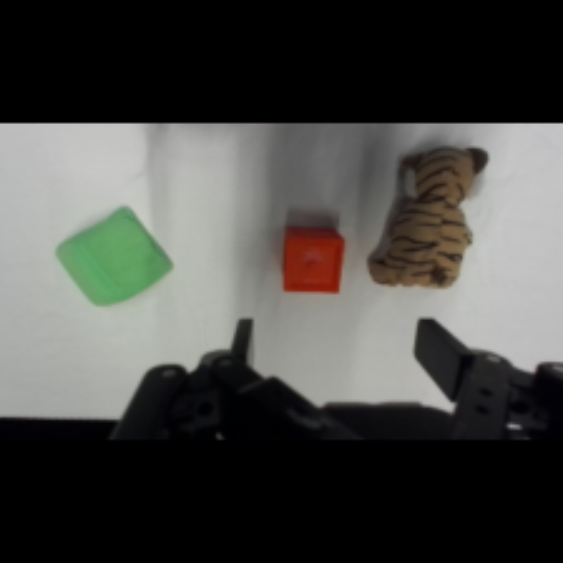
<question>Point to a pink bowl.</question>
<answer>I don't see a pink bowl.</answer>
<question>What's the green block's width? Report lengths in cm.</question>
<answer>9.3 cm</answer>
